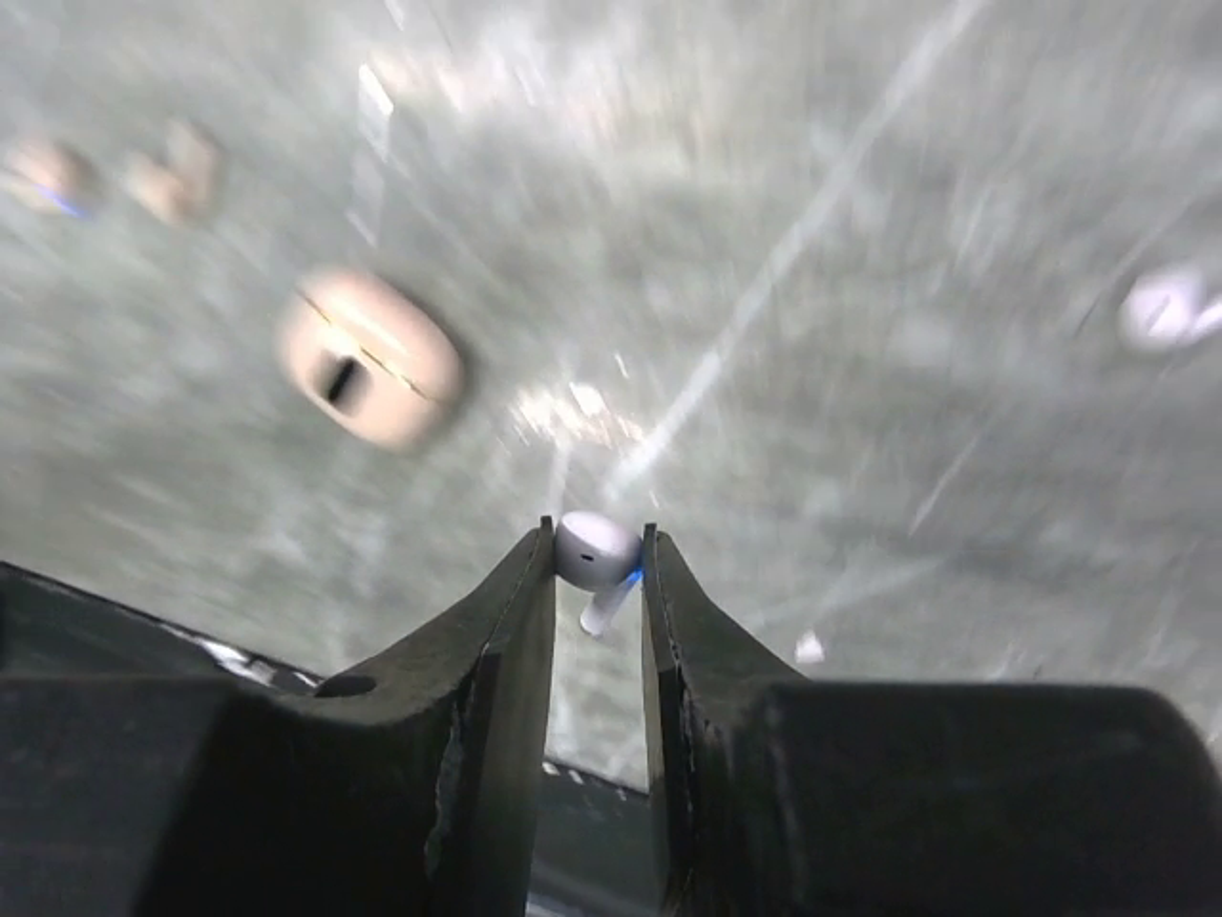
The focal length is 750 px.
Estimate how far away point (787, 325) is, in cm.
21.9
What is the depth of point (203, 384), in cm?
27.2
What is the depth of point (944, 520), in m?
0.222
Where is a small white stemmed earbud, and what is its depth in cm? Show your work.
Position in the image: (1169, 316)
Edges: (1156, 272), (1181, 348)
Apparent span = sqrt((1181 - 1156)^2 + (348 - 272)^2) = 80 px
Real span: about 2.1 cm
Depth = focal length * real span / apparent span = 750 * 2.1 / 80 = 19.7 cm
